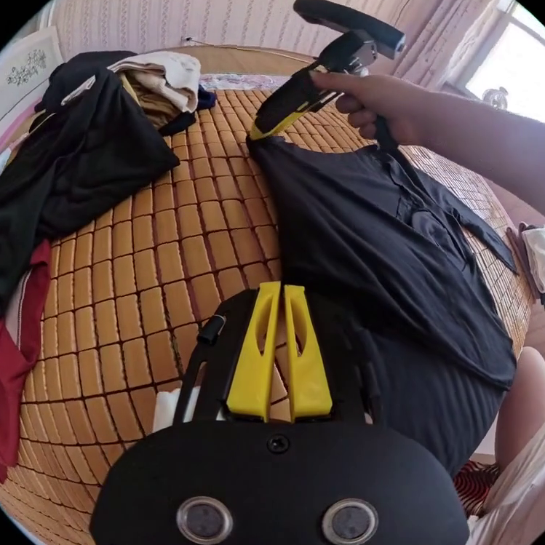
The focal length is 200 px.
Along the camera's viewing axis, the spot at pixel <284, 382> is 147 mm out.
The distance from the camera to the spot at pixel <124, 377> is 124 mm.
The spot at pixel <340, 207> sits 233 mm from the camera.
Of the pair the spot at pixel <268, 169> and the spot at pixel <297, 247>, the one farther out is the spot at pixel <268, 169>.
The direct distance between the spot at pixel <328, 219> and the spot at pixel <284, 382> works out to 168 mm.
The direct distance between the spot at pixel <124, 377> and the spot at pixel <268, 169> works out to 258 mm.
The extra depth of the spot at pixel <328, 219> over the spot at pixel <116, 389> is 97 mm.
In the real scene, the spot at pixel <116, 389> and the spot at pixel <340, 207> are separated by 291 mm, point to point.
